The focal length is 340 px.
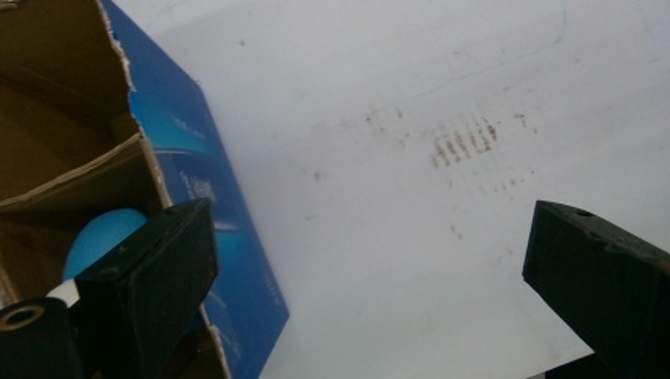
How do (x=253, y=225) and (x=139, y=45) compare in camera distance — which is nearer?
(x=139, y=45)

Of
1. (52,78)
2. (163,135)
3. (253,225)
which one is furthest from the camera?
(253,225)

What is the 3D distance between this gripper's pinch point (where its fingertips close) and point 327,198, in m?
0.23

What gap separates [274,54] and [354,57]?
0.08 meters

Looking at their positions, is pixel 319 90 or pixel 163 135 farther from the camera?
pixel 319 90

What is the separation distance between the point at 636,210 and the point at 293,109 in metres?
0.36

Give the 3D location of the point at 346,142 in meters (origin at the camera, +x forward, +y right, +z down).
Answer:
(0.344, 0.013, -0.047)

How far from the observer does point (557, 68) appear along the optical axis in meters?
0.35

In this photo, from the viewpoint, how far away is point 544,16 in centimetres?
35.0

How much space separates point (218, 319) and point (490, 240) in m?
0.27

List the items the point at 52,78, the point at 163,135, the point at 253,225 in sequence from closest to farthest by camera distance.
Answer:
the point at 163,135 → the point at 52,78 → the point at 253,225

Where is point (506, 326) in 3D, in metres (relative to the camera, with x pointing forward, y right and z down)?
(0.336, 0.171, 0.135)

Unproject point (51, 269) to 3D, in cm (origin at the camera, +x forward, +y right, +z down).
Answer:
(20.7, -17.2, 4.9)

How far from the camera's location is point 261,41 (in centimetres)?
34.9

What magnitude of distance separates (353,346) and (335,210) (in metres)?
0.13

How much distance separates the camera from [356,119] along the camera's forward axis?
1.132ft

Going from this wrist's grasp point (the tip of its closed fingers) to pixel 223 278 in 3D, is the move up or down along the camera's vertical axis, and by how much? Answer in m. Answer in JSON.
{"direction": "down", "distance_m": 0.049}

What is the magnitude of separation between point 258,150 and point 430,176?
174mm

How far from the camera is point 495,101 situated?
34.6 cm

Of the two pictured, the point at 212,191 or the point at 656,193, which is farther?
the point at 656,193

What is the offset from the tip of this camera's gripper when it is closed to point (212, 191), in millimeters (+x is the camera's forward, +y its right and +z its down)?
(140, -100, -5)

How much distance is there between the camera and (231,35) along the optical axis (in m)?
0.35

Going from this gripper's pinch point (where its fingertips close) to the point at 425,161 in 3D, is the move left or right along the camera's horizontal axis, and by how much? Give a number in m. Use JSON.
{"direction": "right", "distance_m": 0.081}

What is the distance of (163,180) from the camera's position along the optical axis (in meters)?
0.18

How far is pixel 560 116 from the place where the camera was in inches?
13.61

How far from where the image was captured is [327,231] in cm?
33.9

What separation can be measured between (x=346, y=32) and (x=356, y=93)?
6.5 cm
